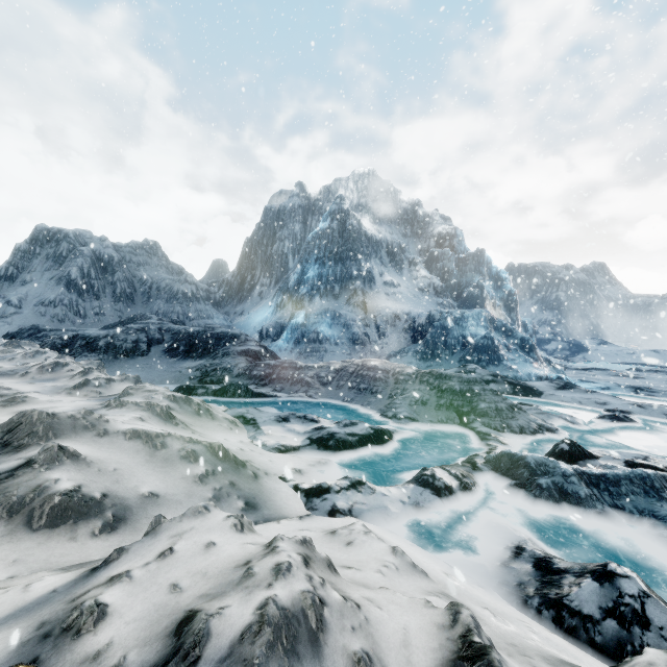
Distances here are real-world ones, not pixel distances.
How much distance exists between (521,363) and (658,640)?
77.6 feet

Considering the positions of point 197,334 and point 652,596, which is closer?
point 652,596

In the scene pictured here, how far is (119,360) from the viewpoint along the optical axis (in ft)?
55.7

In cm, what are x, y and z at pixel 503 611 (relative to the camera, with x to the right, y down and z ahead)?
(176, 286, 344)

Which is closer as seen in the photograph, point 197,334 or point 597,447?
point 597,447

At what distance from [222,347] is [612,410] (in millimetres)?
18827

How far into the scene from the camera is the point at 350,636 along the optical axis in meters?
2.01

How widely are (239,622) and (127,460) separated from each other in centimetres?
374

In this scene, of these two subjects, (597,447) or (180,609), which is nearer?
(180,609)

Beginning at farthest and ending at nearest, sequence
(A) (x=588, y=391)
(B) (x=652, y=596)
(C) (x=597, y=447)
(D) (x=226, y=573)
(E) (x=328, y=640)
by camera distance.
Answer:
(A) (x=588, y=391) → (C) (x=597, y=447) → (B) (x=652, y=596) → (D) (x=226, y=573) → (E) (x=328, y=640)

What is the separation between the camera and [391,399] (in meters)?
12.8

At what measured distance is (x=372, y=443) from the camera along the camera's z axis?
27.7 feet

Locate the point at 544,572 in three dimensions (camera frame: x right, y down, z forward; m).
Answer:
(2.50, 2.83, 3.94)

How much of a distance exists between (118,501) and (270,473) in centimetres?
256

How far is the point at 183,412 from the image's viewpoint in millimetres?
8305

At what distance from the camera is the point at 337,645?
1939mm

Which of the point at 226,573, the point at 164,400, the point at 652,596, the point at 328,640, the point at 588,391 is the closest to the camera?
the point at 328,640

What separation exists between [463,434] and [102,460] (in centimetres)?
926

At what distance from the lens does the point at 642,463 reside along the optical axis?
7.20m

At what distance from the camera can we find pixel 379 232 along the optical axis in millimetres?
47688

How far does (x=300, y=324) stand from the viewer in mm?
27328

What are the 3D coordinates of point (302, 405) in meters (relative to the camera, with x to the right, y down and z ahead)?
(-1.23, 2.89, 13.32)

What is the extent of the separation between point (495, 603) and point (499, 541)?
4.76 ft
